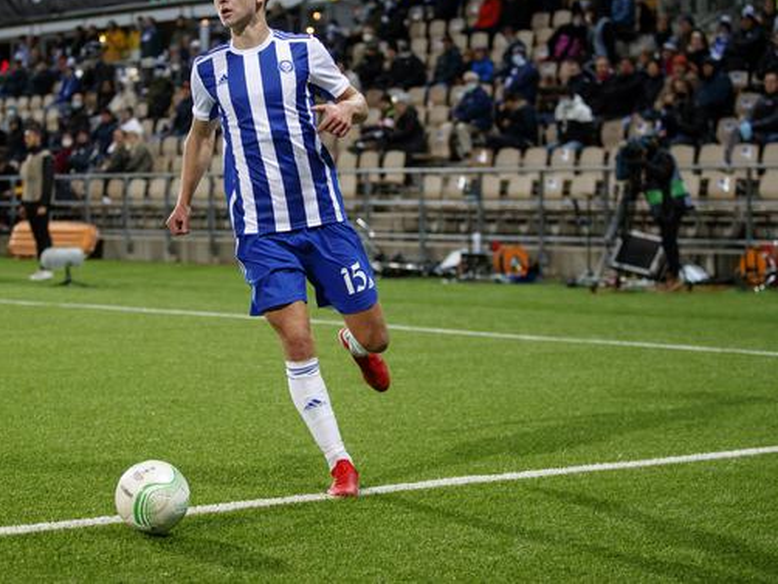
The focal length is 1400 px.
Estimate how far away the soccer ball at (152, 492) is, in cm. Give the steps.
Opposite edges: (113, 495), (190, 495)
Physical span ≈ 28.1 cm
Span in the image = 190 − 113 = 77 px
Depth = focal length × physical span / span in the image = 1400 × 28.1 / 77 = 510.9 cm
